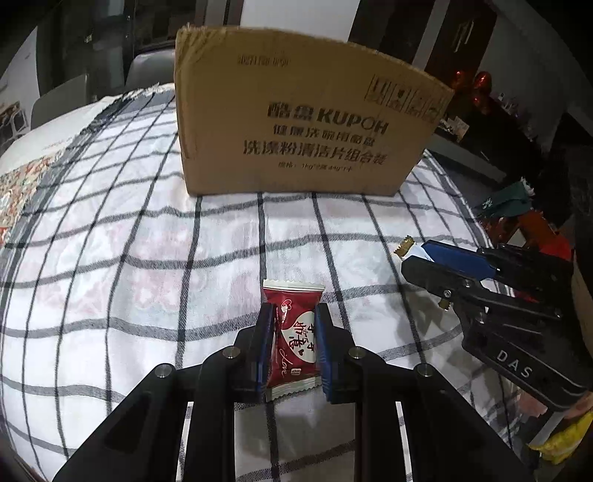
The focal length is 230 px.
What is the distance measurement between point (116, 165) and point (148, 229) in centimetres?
14.0

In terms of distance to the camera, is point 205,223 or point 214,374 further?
point 205,223

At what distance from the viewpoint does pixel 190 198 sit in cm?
19.7

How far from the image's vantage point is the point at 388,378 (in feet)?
0.205

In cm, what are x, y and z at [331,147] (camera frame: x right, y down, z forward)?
(3.2, -9.0, 18.1)

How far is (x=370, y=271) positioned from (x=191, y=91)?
0.648 ft

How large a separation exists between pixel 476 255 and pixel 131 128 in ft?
1.542

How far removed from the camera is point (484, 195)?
205.3cm

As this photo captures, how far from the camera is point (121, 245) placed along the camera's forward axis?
15.6cm

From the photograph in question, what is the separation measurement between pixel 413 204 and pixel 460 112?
265.9 cm

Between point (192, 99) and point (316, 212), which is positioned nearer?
point (192, 99)

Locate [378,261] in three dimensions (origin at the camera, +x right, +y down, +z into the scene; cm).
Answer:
(7.7, 0.9, 19.6)

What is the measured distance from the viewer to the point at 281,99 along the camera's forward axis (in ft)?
0.443

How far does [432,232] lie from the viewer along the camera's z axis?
0.776ft

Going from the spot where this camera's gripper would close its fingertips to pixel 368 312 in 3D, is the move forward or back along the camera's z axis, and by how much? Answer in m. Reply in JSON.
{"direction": "forward", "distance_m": 0.035}

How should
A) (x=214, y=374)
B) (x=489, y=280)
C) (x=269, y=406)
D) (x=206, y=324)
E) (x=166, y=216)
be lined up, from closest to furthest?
1. (x=214, y=374)
2. (x=269, y=406)
3. (x=206, y=324)
4. (x=166, y=216)
5. (x=489, y=280)

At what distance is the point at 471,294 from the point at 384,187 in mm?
179

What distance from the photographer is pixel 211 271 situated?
6.35 inches

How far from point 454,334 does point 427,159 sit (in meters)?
0.344

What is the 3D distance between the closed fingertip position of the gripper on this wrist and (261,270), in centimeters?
5.1

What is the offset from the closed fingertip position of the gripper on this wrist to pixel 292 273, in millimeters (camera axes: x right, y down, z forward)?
(-1, -18, 43)

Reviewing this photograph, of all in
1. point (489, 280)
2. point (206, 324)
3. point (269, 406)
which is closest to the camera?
point (269, 406)

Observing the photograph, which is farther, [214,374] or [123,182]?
[123,182]

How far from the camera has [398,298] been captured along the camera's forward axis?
177 millimetres

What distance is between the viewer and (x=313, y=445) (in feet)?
0.343

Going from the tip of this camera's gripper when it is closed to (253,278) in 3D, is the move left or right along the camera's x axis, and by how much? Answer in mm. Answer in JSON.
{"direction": "left", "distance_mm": 29}

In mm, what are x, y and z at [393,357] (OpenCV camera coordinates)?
(75, 79, 147)
